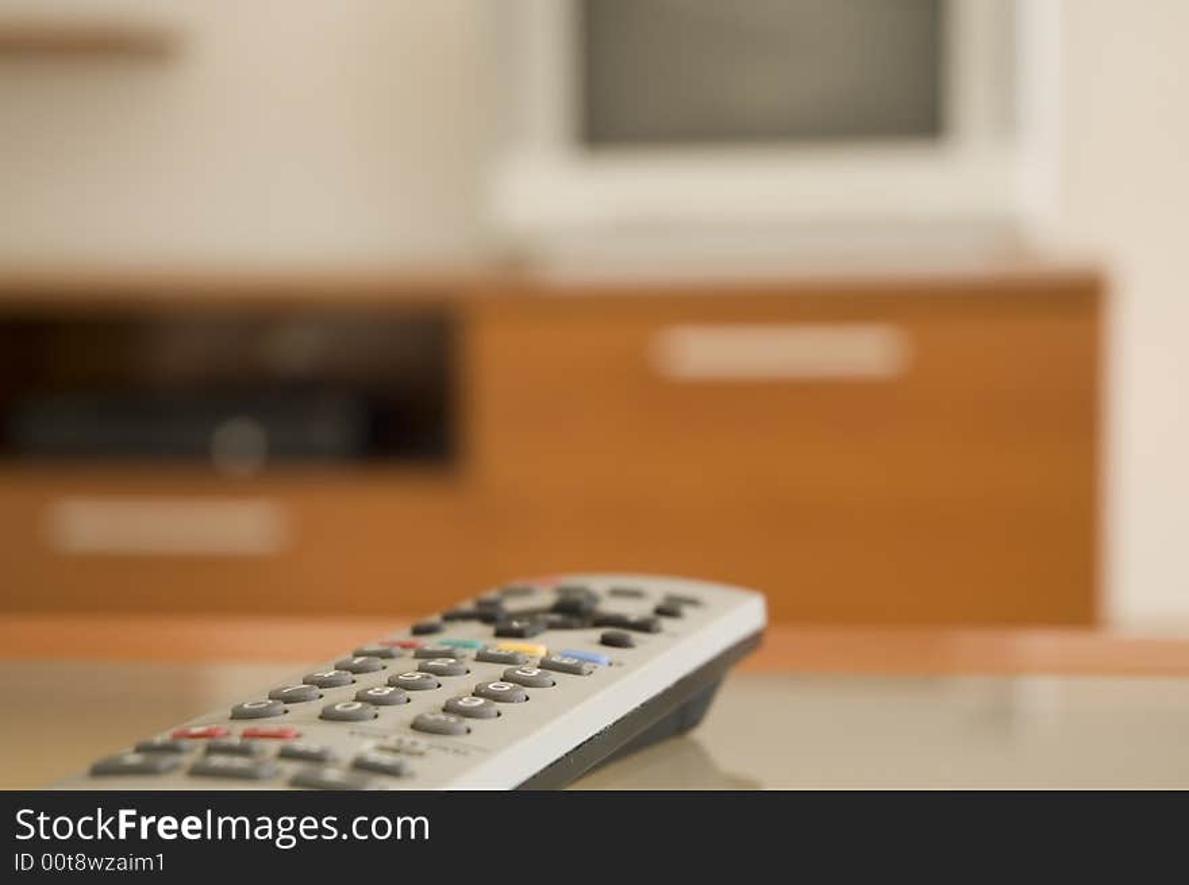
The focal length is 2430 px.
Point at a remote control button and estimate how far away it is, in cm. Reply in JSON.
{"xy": [334, 780], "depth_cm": 30.3}
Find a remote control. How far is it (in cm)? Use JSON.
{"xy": [469, 693], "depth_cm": 34.5}
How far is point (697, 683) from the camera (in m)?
0.38
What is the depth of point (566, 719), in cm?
33.6
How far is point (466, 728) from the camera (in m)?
0.32
